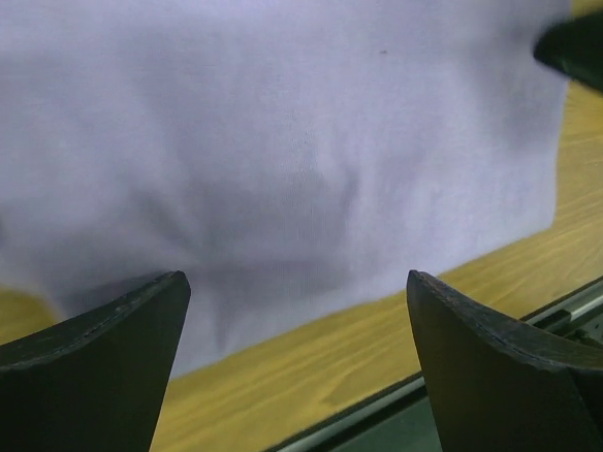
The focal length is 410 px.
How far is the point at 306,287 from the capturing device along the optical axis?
0.204 metres

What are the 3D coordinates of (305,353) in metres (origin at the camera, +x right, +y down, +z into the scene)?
(0.002, 0.070, 0.218)

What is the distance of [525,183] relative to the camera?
27.4 cm

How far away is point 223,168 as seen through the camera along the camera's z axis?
0.164m

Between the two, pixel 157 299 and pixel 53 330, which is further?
pixel 157 299

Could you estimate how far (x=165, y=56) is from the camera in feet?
0.463

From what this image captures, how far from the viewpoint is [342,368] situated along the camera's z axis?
0.238m

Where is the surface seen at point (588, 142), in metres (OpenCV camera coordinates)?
(0.218, -0.063, 0.300)

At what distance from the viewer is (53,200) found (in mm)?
138

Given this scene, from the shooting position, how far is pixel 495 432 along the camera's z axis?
0.263 ft

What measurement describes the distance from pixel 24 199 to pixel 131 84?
5.2 cm

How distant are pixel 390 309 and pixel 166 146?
6.31 inches

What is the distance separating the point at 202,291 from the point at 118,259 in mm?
38

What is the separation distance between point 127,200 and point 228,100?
0.053 m

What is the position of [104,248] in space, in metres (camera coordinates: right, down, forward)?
(-0.073, 0.008, 0.151)

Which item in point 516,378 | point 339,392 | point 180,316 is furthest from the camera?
point 339,392

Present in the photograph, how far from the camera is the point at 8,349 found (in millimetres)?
81

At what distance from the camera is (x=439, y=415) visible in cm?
11.6

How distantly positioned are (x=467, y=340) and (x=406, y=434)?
242 millimetres

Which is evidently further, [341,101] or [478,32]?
[478,32]

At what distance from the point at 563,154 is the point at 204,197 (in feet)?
0.864

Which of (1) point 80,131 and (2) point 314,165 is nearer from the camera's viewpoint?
(1) point 80,131

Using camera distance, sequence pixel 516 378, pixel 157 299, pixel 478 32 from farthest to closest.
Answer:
1. pixel 478 32
2. pixel 157 299
3. pixel 516 378
